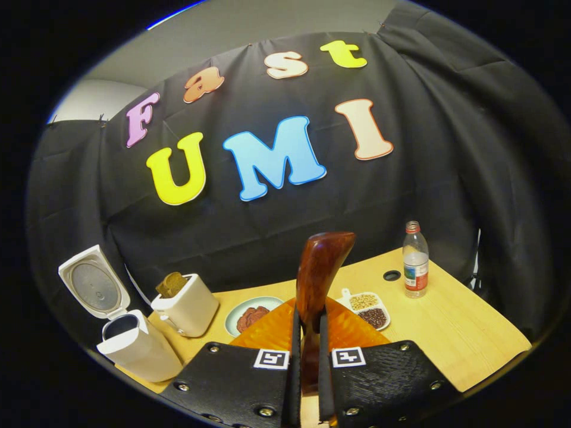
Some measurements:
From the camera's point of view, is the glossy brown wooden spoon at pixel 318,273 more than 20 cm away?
no
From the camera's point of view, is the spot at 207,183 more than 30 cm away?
yes
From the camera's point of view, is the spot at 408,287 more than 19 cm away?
yes
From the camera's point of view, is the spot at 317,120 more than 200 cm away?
no
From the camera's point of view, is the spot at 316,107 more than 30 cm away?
yes
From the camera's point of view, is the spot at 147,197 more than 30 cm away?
yes
